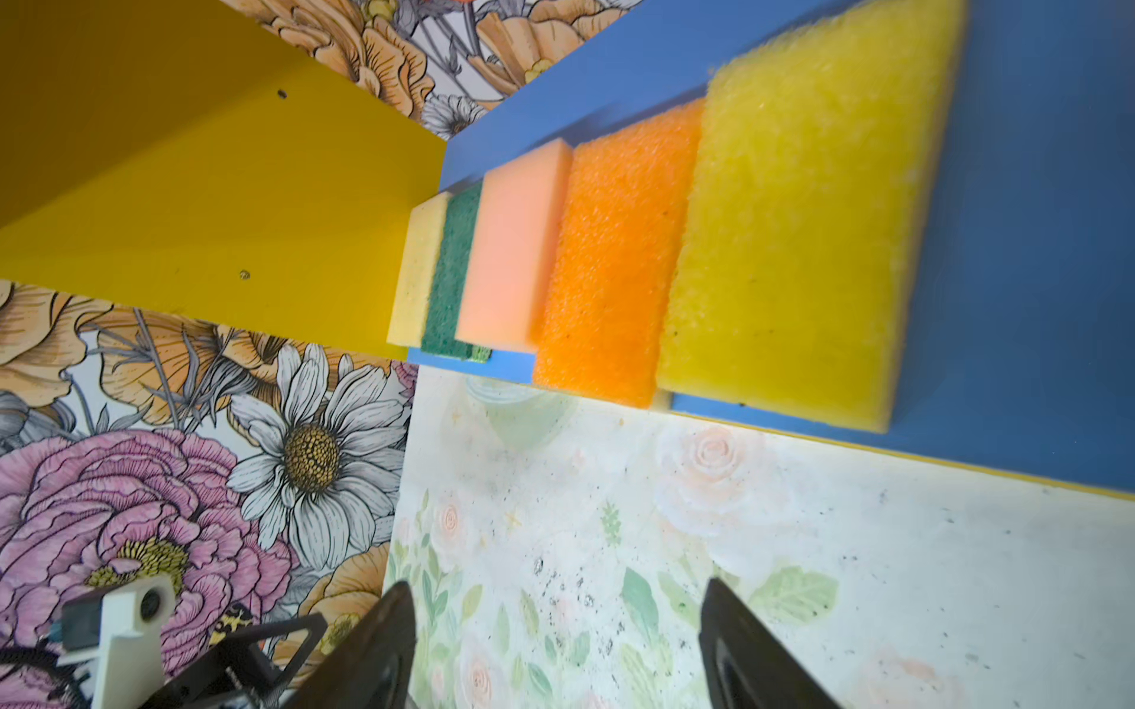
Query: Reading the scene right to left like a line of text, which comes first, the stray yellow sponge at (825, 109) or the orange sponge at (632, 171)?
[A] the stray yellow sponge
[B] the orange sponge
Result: A
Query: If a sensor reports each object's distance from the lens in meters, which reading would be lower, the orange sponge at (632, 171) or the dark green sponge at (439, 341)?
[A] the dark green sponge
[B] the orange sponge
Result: B
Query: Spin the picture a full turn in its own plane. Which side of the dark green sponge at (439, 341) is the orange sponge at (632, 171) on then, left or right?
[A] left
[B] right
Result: B
